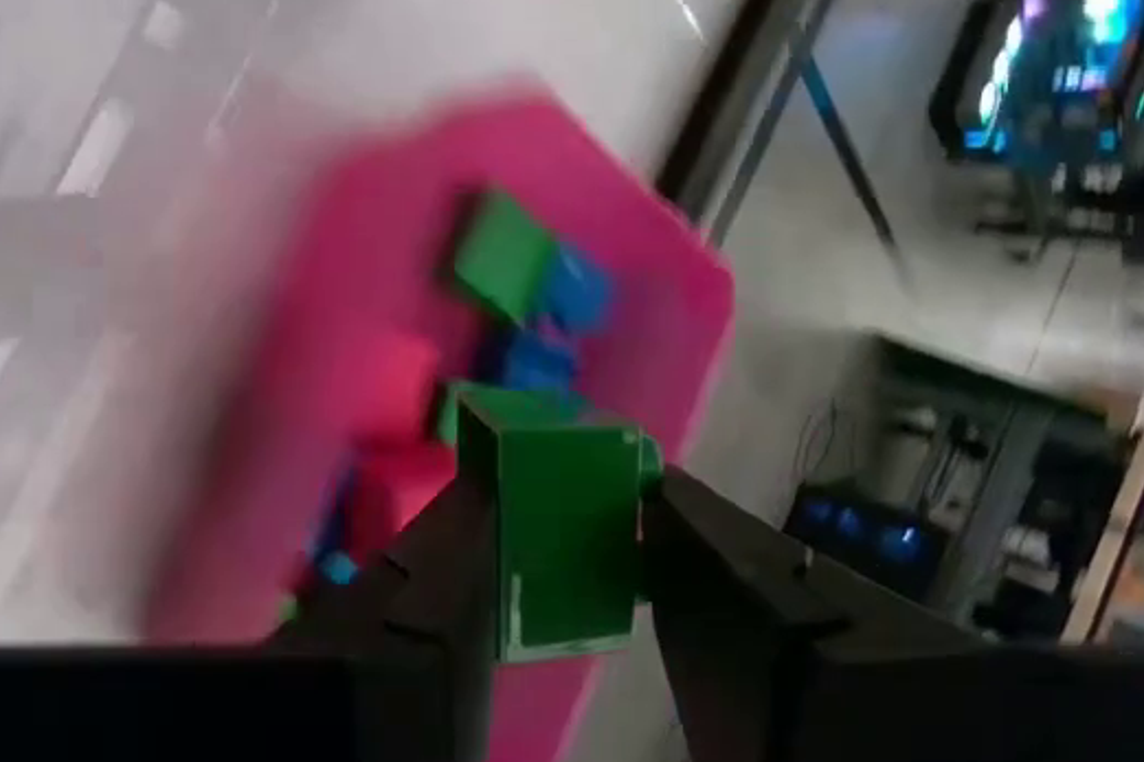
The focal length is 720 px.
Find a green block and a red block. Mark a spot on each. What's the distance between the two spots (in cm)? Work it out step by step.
Green block: at (506, 249), depth ≈ 20.8 cm
Red block: at (405, 473), depth ≈ 19.3 cm
Gap in the image plane ≈ 6.9 cm
Depth gap = 20.8 - 19.3 = 1.5 cm
Total distance = sqrt(gap in the image plane^2 + depth gap^2) = sqrt(6.9^2 + 1.5^2) = 7.1 cm
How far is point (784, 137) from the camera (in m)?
1.900
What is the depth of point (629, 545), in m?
0.095
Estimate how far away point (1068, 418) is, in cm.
228.2
